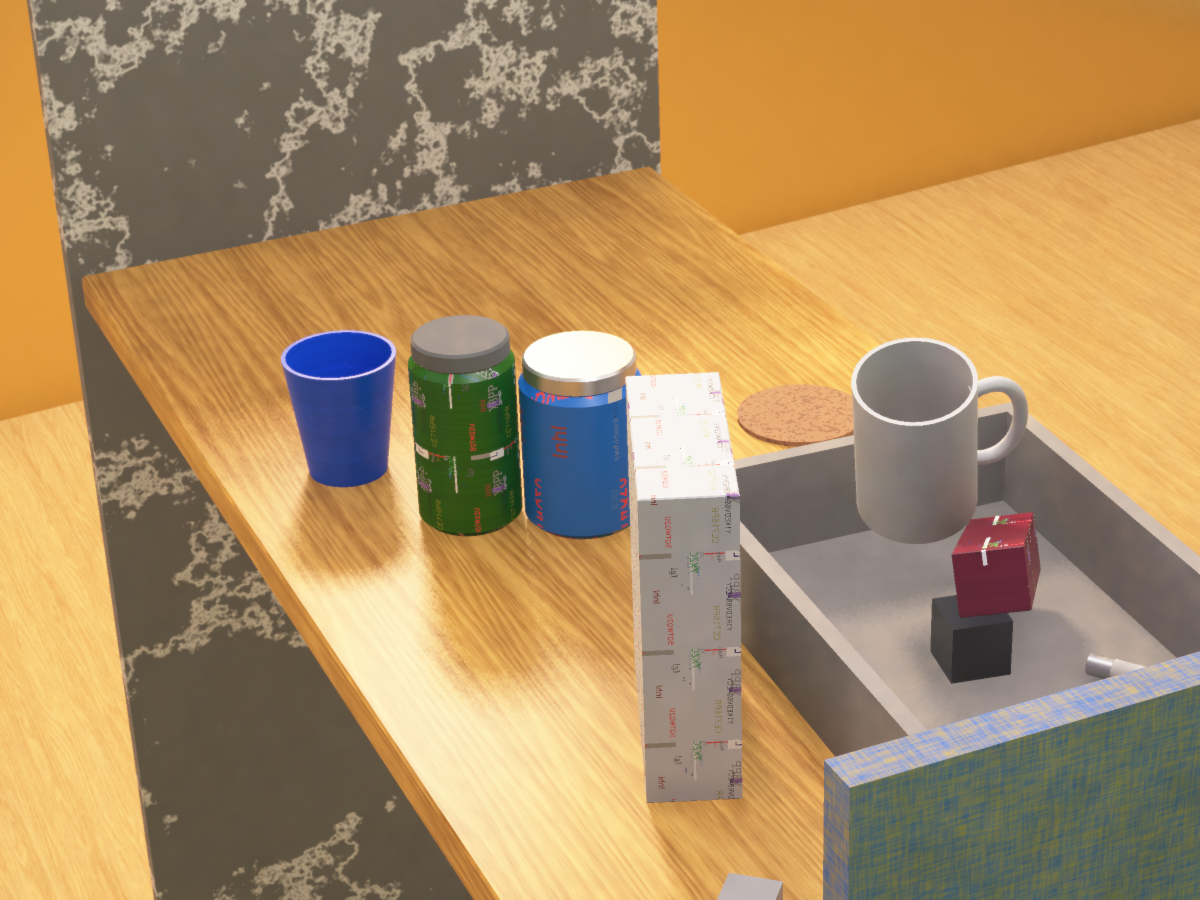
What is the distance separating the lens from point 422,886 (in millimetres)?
2723

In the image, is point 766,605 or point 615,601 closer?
point 766,605

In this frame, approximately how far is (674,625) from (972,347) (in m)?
2.61

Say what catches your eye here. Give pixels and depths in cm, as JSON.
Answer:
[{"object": "mug", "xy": [928, 457], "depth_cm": 164.7}, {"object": "jar", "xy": [465, 425], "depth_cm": 179.3}]

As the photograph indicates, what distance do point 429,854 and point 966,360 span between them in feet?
4.02

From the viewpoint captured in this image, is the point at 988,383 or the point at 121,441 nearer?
the point at 988,383

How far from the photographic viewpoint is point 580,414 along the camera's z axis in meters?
1.78

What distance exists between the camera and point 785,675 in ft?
5.37

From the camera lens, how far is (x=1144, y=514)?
168.5cm

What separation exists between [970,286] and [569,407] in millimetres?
2546

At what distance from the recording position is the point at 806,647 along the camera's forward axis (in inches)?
62.68

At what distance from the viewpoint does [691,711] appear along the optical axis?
1.51 m

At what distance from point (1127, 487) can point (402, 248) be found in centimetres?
160.7

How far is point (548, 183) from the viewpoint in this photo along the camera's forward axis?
243.1cm

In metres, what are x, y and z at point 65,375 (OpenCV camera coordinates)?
(-0.818, -0.114, 3.933)

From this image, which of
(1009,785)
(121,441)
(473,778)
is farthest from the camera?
(121,441)

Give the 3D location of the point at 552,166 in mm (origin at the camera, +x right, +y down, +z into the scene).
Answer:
(-45, -267, 2425)

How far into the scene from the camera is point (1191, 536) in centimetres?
348.1
